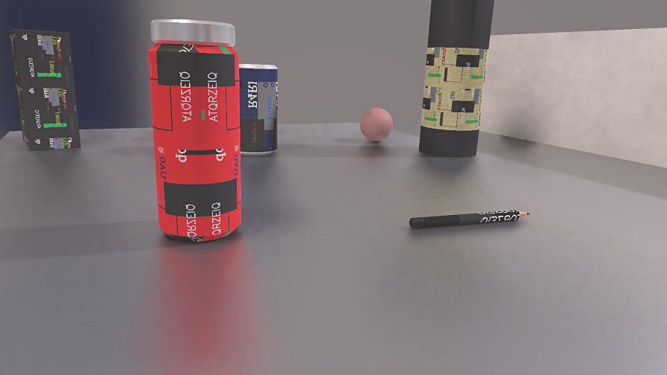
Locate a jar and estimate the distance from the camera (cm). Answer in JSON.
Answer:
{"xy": [196, 128], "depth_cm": 31.4}

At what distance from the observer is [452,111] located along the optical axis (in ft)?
2.223

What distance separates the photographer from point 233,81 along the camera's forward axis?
32.6 cm

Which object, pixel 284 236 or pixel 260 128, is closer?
pixel 284 236

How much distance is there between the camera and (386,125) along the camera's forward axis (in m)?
0.781

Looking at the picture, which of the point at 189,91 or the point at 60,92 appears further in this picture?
the point at 60,92

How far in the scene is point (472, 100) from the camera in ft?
2.220

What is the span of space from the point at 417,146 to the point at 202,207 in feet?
1.683

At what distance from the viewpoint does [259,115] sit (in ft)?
2.088

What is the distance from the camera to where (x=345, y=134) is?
34.60 inches

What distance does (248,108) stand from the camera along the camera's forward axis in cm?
63.2

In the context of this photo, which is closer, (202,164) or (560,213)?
(202,164)

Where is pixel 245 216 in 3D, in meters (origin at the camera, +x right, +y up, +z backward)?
(-0.075, -0.024, -0.400)

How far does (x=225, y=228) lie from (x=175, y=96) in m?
0.100

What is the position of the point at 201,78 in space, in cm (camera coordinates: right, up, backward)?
(-8.6, 7.1, -30.7)

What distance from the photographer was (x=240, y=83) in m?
0.626

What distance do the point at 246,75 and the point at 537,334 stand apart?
49.4cm

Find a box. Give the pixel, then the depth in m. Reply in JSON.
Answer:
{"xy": [45, 88], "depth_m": 0.621}

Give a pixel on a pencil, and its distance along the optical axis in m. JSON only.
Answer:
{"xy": [465, 219], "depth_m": 0.397}

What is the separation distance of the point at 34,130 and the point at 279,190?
37.7 cm

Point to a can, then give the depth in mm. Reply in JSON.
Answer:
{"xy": [258, 109], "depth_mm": 634}
